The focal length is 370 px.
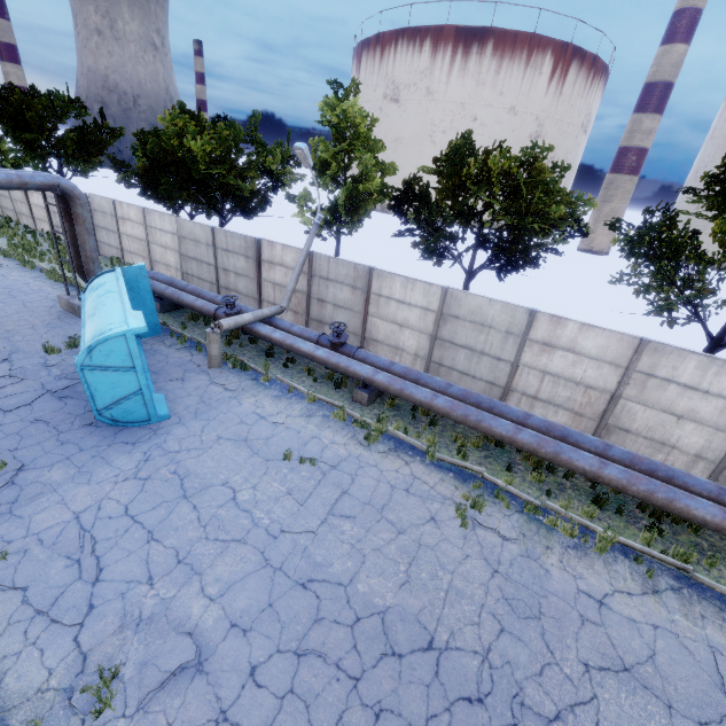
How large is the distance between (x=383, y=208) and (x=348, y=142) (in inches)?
2503

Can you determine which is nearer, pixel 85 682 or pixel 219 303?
pixel 85 682

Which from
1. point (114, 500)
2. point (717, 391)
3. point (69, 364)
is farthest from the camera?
point (69, 364)

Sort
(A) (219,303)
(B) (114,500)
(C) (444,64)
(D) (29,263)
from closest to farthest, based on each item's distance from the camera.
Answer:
(B) (114,500)
(A) (219,303)
(D) (29,263)
(C) (444,64)

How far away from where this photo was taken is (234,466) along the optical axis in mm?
9060

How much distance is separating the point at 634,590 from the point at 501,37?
3190 inches

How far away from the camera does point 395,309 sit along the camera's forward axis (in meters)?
13.7

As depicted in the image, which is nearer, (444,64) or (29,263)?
(29,263)

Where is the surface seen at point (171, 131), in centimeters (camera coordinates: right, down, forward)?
(-900, -1087, 1721)

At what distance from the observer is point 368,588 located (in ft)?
22.3

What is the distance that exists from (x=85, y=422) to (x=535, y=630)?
37.2ft

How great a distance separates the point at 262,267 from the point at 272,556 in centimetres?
1281

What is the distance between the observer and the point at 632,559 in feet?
26.6

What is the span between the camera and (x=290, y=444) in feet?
32.9

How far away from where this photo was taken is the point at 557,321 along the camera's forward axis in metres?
11.0

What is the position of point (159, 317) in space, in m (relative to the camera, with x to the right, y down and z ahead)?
(-9.09, -2.05, 16.42)

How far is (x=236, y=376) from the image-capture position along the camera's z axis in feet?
41.9

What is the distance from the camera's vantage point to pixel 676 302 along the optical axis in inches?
418

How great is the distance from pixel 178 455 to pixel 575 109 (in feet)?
294

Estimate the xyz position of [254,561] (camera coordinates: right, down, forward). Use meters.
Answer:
(-2.07, 3.78, 6.98)

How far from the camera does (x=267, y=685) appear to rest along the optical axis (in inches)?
211

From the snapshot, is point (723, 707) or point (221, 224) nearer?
point (723, 707)

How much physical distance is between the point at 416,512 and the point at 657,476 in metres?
6.08
